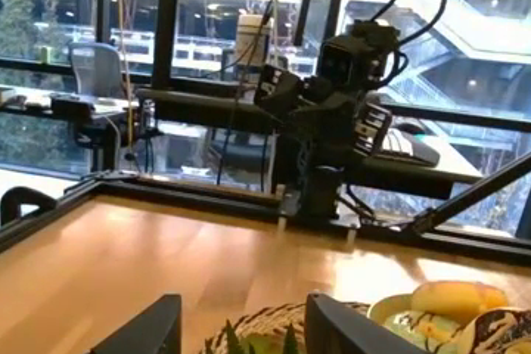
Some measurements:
The remaining forward travel before the fingers are even with the chocolate donut at (519, 351) is 212 millimeters.
As shown by the wrist cam, the gripper reaches the chocolate donut at (519, 351) in aim by moving down.
Measured against the claw, the chocolate donut at (519, 351) lies right.
